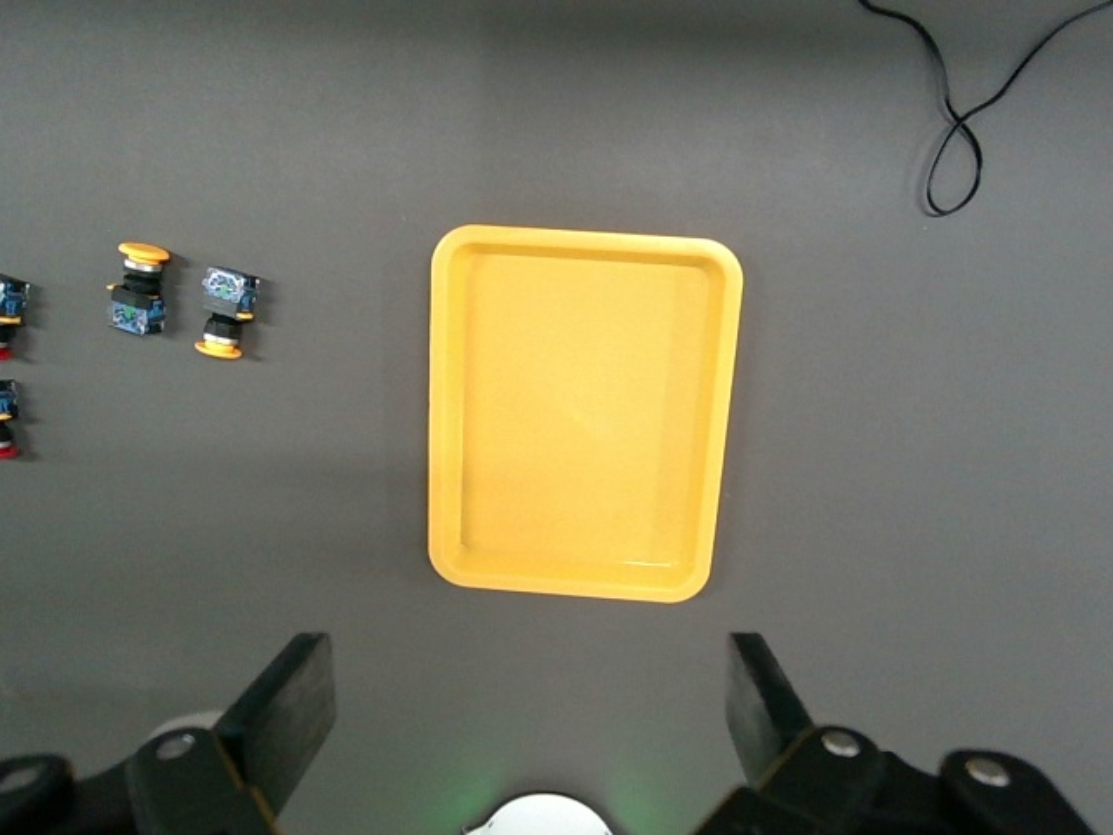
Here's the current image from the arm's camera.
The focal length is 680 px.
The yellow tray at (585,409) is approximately 269 millimeters in width.
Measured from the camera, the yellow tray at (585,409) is 627 millimeters away.
